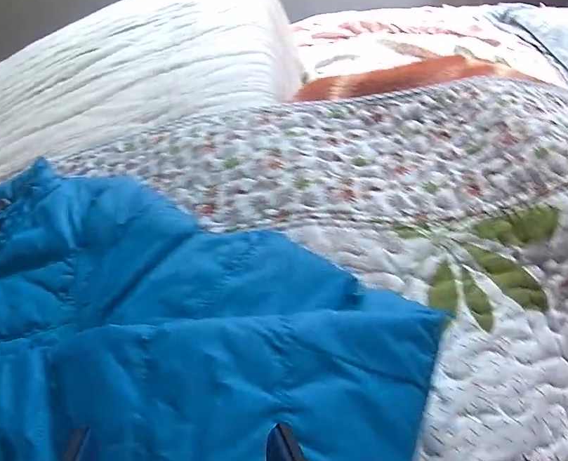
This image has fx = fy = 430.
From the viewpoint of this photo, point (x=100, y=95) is 21 inches away.
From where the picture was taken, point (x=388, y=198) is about 12 inches away.
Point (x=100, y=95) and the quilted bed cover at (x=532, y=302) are 21 inches apart.
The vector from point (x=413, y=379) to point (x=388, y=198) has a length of 6 inches.
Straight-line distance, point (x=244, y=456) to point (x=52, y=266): 9 inches.
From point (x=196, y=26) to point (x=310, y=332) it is 22 inches.
